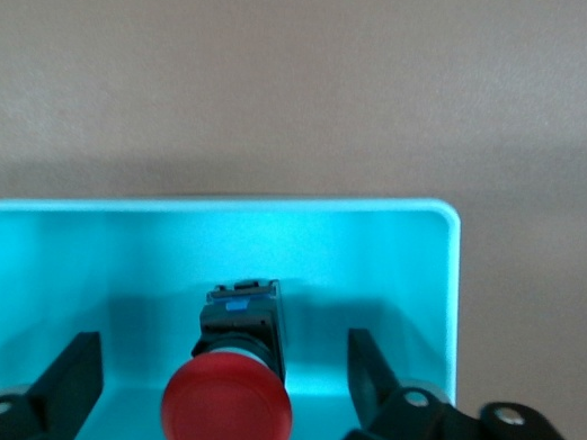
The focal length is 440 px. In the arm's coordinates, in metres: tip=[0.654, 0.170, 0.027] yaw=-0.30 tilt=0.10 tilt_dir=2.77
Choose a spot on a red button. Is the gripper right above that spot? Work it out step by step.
Red button: at (223, 397)
Going straight down, the gripper lands at: (226, 341)
Error right in the picture ≈ 0.007 m
Error up in the picture ≈ 0.005 m (as if seen from straight overhead; perspective puts the point's pixel below the landing spot)
Picture right, in the arm's axes = (cos(yaw), sin(yaw)) = (cos(-0.30), sin(-0.30)) = (0.955, -0.296)
Picture up, in the arm's axes = (-sin(yaw), cos(yaw)) = (0.296, 0.955)
Move = error right * picture right + error up * picture up = 0.007 * (0.955, -0.296) + 0.005 * (0.296, 0.955) = (0.008, 0.003) m
Goal = tip + move = (0.654, 0.170) + (0.008, 0.003) = (0.662, 0.173) m
Length of the move = sqrt(0.008^2 + 0.003^2) = 0.009 m
Lined up (within 0.02 m)? 0.009 < 0.02, so yes
